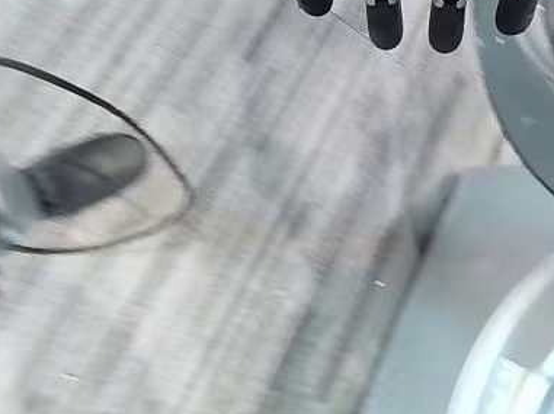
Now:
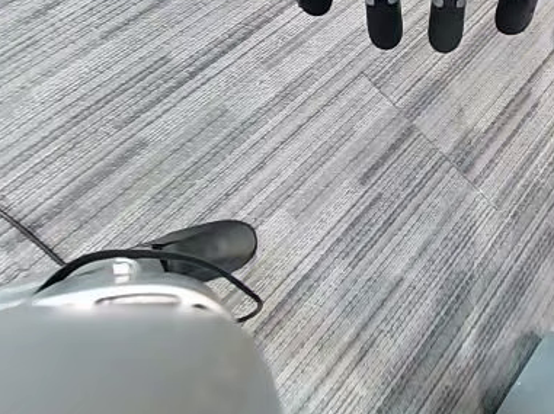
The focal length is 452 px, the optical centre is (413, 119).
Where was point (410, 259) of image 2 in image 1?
[321, 130]
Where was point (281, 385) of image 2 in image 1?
[213, 274]
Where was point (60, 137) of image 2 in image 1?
out of view
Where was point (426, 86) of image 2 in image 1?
out of view
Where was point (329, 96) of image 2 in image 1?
out of view
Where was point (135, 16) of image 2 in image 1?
out of view
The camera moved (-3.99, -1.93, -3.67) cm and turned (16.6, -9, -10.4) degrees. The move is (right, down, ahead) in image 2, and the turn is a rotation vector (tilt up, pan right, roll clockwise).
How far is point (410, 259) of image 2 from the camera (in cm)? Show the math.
Match in image 1: (321, 130)
Lens distortion: small
Without the rotation = (321, 130) rotated by (-16.6, 9, 10.4) degrees = (378, 253)
Shift in x = 378 - 410 = -32 px
Pixels from centre = 378 - 413 = -35 px
Depth = (focal length * move right - pixels from centre * move ahead) / shift = (452 * (-3.99) - (-35) * (-3.67)) / (-32) = (-1803.48 - 128.45) / (-32) = -1931.93 / (-32) = 60.4 cm
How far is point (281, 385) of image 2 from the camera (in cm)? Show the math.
Match in image 1: (213, 274)
Lens distortion: small
Without the rotation = (213, 274) rotated by (-16.6, 9, 10.4) degrees = (233, 386)
Shift in x = 233 - 281 = -48 px
Pixels from centre = 233 - 413 = -180 px
Depth = (focal length * move right - pixels from centre * move ahead) / shift = (452 * (-3.99) - (-180) * (-3.67)) / (-48) = (-1803.48 - 660.6) / (-48) = -2464.08 / (-48) = 51.3 cm
